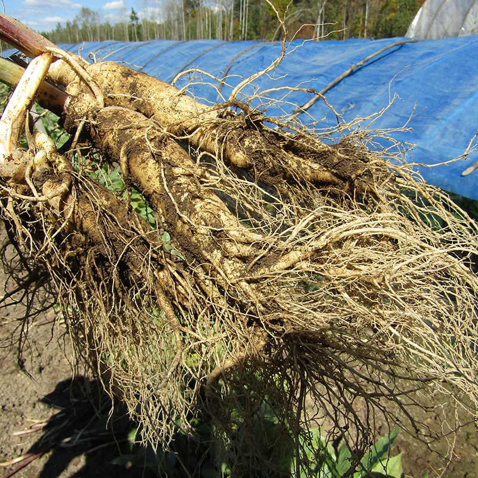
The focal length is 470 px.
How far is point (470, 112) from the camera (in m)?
1.475
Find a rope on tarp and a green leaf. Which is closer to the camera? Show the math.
Rope on tarp: pixel (342, 76), depth: about 185.5 cm
Green leaf: pixel (379, 452), depth: about 104.8 cm
Depths: 104.8 < 185.5
Closer to the camera: green leaf
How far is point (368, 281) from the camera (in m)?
0.850
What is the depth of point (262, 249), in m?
0.892
